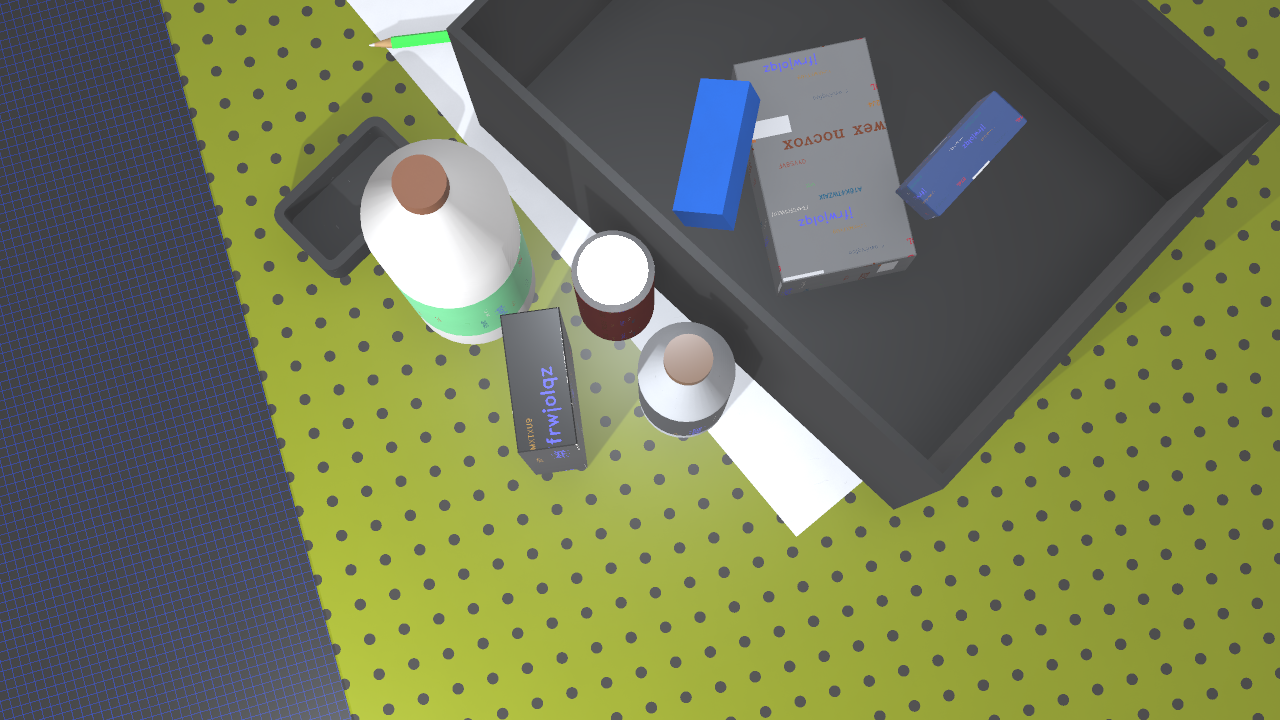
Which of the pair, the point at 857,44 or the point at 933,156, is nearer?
the point at 933,156

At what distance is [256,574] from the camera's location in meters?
1.965

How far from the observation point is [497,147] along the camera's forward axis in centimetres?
132.1

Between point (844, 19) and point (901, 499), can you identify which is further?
point (844, 19)

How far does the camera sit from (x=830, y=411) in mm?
1154

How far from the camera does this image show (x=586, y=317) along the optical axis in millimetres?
1246

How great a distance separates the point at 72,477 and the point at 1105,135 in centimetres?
118.9

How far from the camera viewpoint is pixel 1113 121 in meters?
1.271

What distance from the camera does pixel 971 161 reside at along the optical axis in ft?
3.883

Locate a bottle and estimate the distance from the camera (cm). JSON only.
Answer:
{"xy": [685, 378], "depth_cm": 111.5}

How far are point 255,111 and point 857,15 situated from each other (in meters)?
0.437

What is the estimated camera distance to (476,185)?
104.9 centimetres

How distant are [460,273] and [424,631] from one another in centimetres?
31.9

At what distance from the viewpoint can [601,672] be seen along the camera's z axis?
1.271 metres

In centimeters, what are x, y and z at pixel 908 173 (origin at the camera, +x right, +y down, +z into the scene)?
(19.1, -13.2, 131.4)

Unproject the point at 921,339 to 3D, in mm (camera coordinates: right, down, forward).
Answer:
(197, -14, 1298)

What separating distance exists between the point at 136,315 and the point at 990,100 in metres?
1.131

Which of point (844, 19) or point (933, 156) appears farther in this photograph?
point (844, 19)
